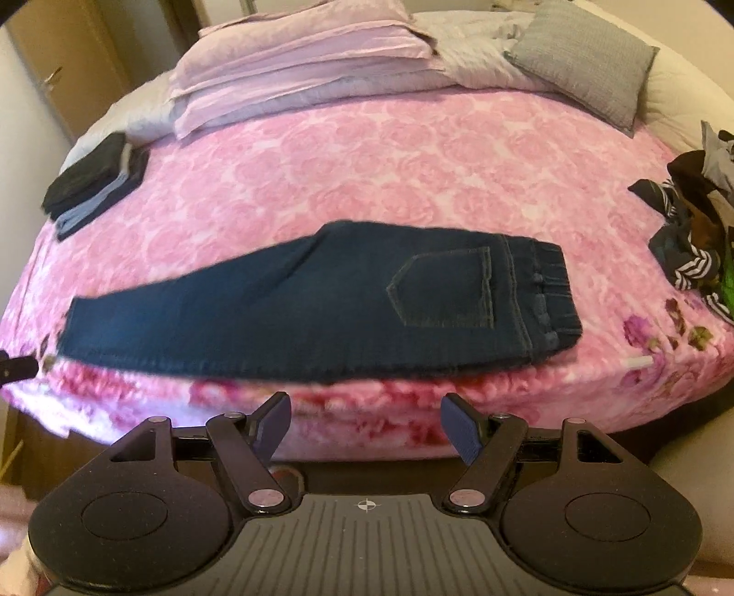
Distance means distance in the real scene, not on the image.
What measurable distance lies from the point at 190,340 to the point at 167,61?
388.5 cm

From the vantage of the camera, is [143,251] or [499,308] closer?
[499,308]

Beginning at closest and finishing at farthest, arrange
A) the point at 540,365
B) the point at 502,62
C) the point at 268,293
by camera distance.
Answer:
the point at 540,365
the point at 268,293
the point at 502,62

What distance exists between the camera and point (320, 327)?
44.8cm

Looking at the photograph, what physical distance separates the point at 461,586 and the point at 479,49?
1.103m

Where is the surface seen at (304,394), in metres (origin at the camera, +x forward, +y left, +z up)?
(0.424, 0.071, -0.101)

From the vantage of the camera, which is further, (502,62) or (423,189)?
(502,62)

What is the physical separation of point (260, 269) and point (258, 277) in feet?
0.046

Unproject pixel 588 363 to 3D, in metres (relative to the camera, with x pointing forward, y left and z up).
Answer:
(0.380, -0.306, -0.065)

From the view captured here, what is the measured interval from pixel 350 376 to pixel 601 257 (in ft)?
1.459

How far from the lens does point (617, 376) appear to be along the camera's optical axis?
1.229ft

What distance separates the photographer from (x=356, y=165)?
656 mm

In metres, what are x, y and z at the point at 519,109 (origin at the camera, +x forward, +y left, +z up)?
(0.713, -0.423, 0.547)

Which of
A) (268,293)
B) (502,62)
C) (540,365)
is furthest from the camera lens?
(502,62)

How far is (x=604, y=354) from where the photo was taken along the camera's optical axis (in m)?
0.383

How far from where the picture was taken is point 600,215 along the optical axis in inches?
19.85

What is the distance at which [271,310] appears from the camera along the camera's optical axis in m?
0.473

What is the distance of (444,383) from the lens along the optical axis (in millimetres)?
401

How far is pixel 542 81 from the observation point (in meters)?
0.714

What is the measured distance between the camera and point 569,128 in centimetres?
66.0

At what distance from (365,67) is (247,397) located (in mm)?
826

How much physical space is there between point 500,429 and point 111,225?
98.1 centimetres

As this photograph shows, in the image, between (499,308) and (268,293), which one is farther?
(268,293)
